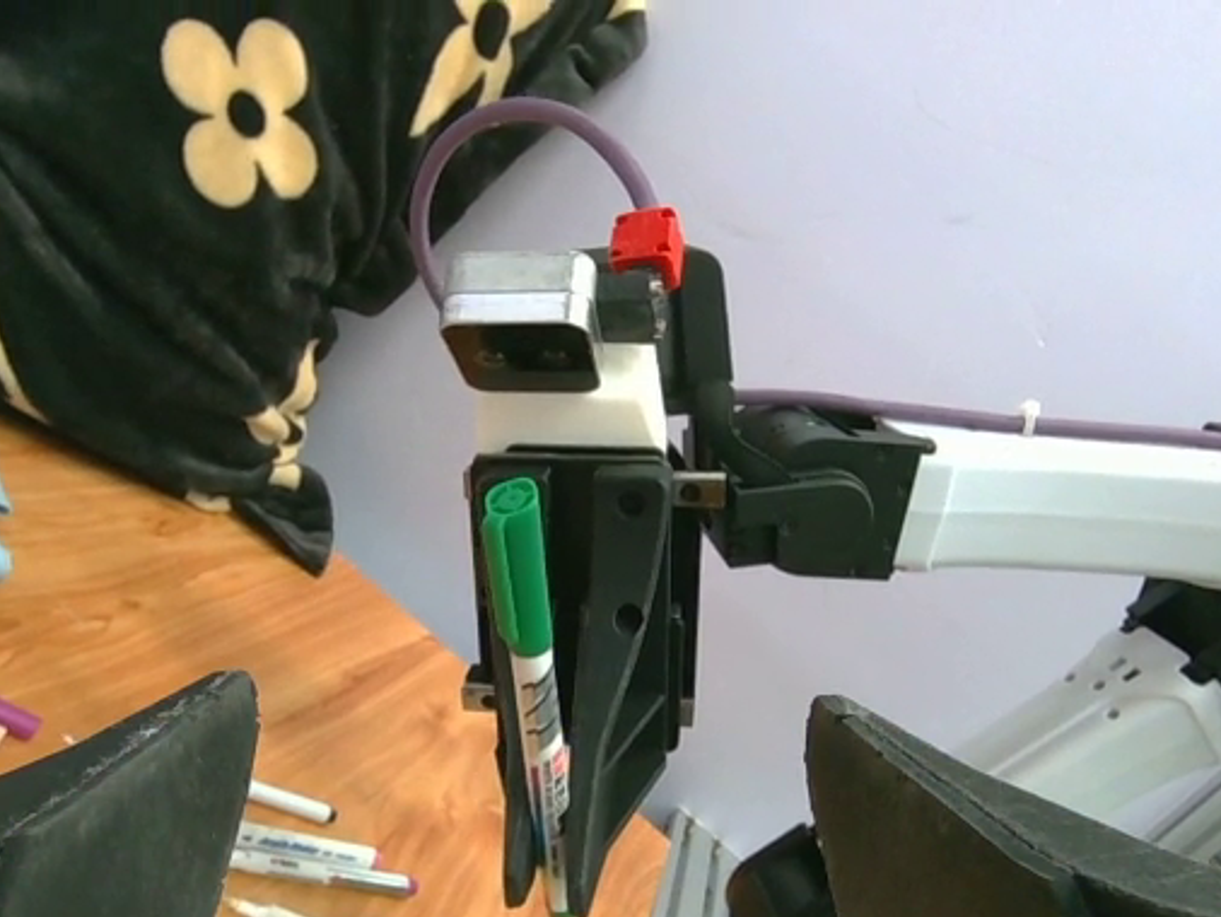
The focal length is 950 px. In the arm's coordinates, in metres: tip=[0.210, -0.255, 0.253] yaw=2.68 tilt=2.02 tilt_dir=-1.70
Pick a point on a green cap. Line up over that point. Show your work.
Green cap: pixel (512, 512)
Going straight down, the gripper lands: below the image
Error right in the image ~ -0.013 m
Error up in the image ~ 0.060 m
Image right, in the arm's axes = (cos(yaw), sin(yaw)) = (cos(2.68), sin(2.68)) = (-0.895, 0.445)
Image up, in the arm's axes = (-sin(yaw), cos(yaw)) = (-0.445, -0.895)
Move = error right * image right + error up * image up = -0.013 * (-0.895, 0.445) + 0.060 * (-0.445, -0.895) = (-0.015, -0.059) m
Target = tip + move = (0.210, -0.255) + (-0.015, -0.059) = (0.195, -0.314) m
Distance to move = sqrt((-0.015)**2 + (-0.059)**2) = 0.061 m
Lined up before the move (within 0.02 m)? 0.061 >= 0.02, so no
